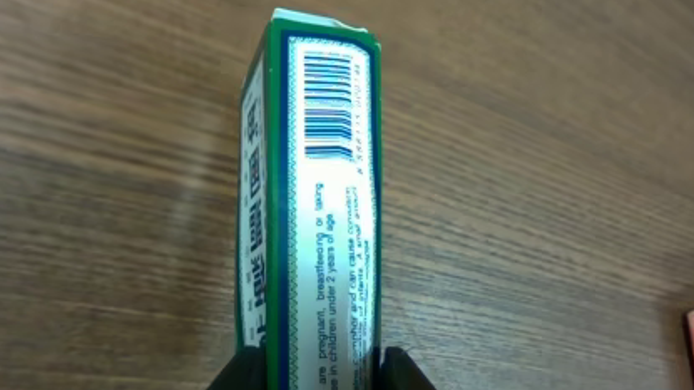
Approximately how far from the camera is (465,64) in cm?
19.2

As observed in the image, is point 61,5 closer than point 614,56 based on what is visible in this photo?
Yes

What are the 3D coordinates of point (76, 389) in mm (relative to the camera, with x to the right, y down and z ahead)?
(-60, 43, 119)

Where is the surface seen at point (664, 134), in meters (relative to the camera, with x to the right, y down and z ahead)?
(0.147, -0.028, 0.256)

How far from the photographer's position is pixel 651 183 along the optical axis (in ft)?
0.81

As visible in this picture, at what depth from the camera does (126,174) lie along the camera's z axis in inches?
5.05

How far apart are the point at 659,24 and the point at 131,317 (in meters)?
0.27

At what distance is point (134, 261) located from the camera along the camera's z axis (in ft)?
0.42

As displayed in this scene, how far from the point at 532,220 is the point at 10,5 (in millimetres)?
176

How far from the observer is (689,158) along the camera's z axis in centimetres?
26.6

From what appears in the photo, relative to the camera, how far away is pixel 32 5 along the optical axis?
120 millimetres

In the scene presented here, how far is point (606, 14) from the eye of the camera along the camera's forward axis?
9.46 inches

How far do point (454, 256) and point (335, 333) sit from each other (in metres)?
0.10

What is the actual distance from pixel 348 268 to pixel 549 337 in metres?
0.14

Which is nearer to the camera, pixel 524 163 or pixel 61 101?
pixel 61 101

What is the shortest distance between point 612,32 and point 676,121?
5.7 cm

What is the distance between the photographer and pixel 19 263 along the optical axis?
0.377ft

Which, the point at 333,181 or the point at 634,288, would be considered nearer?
the point at 333,181

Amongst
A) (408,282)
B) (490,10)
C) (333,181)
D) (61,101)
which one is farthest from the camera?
(490,10)

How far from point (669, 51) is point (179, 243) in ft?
0.83

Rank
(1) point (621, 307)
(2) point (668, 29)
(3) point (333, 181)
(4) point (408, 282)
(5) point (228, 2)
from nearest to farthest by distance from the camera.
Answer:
(3) point (333, 181)
(5) point (228, 2)
(4) point (408, 282)
(1) point (621, 307)
(2) point (668, 29)

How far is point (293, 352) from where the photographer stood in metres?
0.08

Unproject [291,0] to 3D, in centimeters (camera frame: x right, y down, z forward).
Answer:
(-1.6, -5.7, 15.7)
